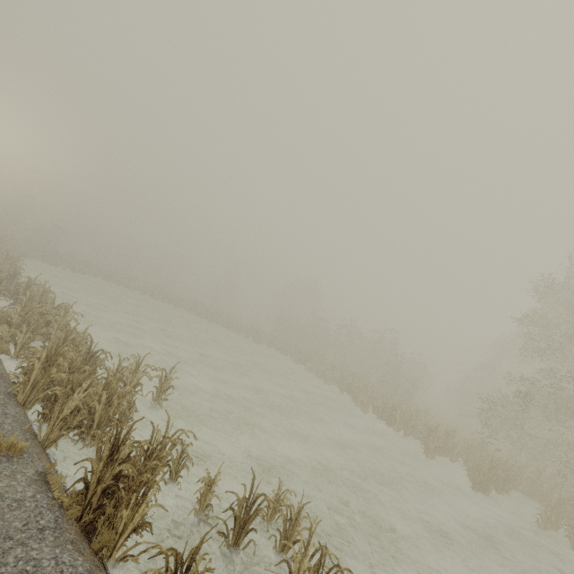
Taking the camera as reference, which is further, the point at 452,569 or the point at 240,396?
the point at 240,396

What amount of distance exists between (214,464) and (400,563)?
16.8 ft

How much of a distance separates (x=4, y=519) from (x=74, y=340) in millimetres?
6389

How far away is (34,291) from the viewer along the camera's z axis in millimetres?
13422

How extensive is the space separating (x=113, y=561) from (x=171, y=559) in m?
1.20

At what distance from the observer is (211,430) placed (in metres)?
9.88

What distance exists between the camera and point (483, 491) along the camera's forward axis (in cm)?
1248

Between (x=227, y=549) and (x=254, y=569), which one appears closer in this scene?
(x=227, y=549)

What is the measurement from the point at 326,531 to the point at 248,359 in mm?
19291

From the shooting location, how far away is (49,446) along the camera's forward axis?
552cm

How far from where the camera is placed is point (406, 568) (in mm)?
6715

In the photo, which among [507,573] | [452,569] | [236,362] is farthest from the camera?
[236,362]

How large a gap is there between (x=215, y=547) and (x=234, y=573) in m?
0.57

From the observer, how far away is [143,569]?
4512mm

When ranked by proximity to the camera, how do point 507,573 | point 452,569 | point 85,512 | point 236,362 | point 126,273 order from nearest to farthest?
point 85,512 → point 452,569 → point 507,573 → point 236,362 → point 126,273

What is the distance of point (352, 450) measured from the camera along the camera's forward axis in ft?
41.8

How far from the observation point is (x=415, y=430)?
17.7 m

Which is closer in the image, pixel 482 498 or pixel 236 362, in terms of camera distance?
pixel 482 498

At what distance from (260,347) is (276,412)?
20746mm

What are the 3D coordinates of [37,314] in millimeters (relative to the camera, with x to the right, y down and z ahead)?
(-8900, 975, 10227)

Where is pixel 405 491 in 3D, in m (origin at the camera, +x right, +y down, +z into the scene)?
(4.37, 7.54, 10.56)

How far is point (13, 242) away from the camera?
97.7ft

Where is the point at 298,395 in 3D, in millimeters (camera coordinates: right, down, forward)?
(768, 7402, 19656)
